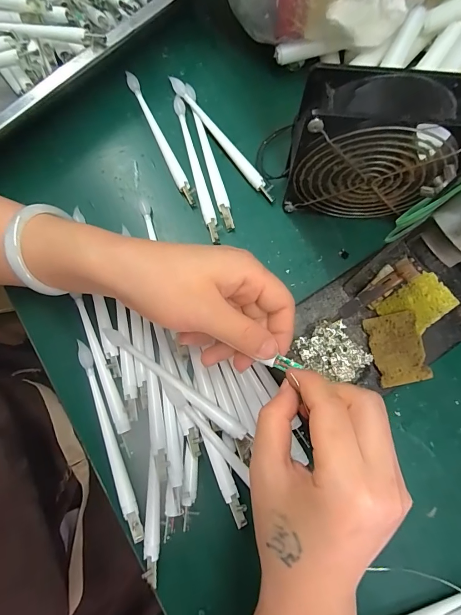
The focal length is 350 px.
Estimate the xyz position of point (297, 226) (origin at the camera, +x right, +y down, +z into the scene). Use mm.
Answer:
(62, -75, 326)

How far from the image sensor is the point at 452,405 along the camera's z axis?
0.29 metres

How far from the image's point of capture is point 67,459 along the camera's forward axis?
352 mm

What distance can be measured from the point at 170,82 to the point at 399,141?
9.52 inches

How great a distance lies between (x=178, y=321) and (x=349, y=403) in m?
0.10

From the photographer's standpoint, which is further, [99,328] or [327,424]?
[99,328]

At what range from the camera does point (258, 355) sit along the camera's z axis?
0.718 feet

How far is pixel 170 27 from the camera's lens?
364mm

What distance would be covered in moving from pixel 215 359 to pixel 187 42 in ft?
1.11

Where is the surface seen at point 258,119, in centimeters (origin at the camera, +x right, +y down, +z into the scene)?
(2.7, -18.5, 34.5)

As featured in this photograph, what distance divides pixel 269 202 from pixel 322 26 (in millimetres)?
145

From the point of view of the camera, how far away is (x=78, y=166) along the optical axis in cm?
34.2

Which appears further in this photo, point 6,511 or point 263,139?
point 263,139

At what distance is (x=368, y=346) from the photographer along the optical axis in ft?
0.93

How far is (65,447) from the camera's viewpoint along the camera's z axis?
1.183 feet

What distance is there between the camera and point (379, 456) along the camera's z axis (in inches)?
6.62

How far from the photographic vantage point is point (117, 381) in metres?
0.29

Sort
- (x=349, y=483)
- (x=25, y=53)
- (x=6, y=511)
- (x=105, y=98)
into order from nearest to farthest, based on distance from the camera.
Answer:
(x=349, y=483)
(x=6, y=511)
(x=25, y=53)
(x=105, y=98)

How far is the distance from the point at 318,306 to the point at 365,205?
95mm

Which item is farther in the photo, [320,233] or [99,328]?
[320,233]

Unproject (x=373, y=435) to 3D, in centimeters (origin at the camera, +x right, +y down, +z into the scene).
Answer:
(7.1, 6.3, 17.3)

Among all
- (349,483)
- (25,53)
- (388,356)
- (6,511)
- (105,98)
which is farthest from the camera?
(105,98)

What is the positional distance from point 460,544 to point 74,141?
48.3cm
